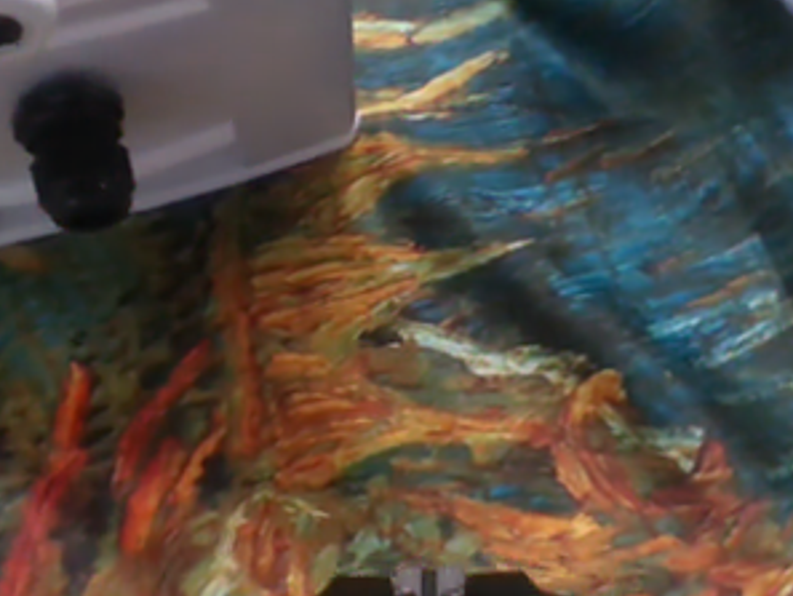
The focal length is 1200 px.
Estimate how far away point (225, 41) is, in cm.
32.9
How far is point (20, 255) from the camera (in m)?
0.395
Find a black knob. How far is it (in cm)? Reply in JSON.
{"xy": [65, 124], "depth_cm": 32.4}
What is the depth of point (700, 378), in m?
0.379
